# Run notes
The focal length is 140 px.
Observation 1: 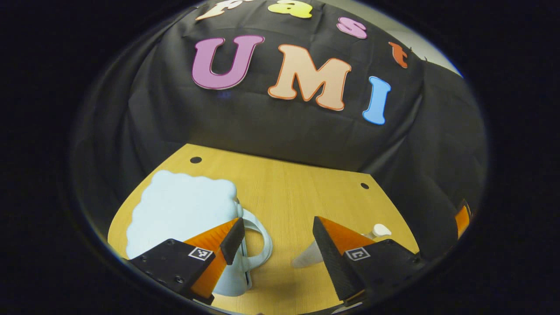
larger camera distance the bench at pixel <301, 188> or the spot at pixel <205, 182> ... The bench at pixel <301, 188>.
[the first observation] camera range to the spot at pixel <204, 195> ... 0.23 m.
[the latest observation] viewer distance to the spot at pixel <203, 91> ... 0.49 m.
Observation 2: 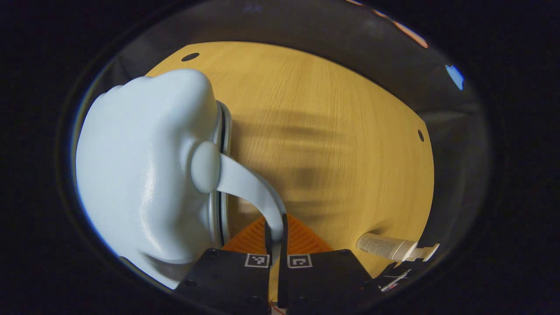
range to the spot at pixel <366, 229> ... 0.21 m.
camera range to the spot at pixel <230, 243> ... 0.08 m.
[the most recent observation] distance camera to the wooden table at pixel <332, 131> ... 0.23 m.
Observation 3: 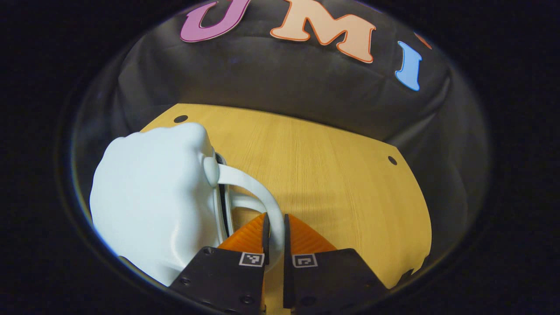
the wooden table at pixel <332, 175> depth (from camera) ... 0.34 m.
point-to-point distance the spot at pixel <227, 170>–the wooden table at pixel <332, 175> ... 0.28 m.
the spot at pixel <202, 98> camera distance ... 0.47 m.
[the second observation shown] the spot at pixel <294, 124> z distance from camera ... 0.22 m.
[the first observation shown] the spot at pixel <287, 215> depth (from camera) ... 0.40 m.
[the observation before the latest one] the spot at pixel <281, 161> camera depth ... 0.20 m.
